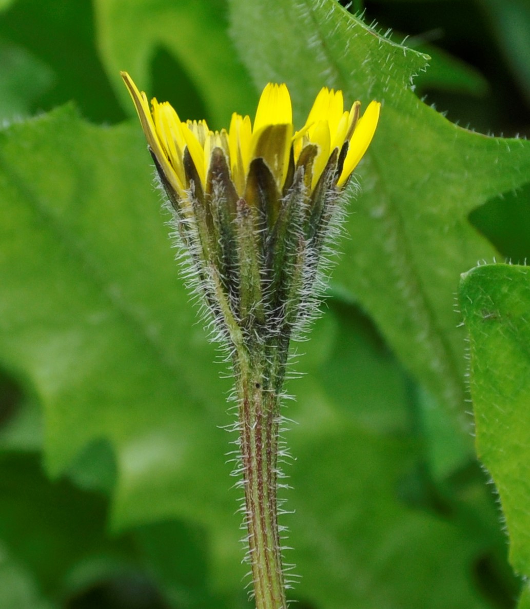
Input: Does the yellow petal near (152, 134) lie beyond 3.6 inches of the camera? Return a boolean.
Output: False
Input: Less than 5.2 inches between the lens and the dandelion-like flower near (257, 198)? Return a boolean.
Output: True
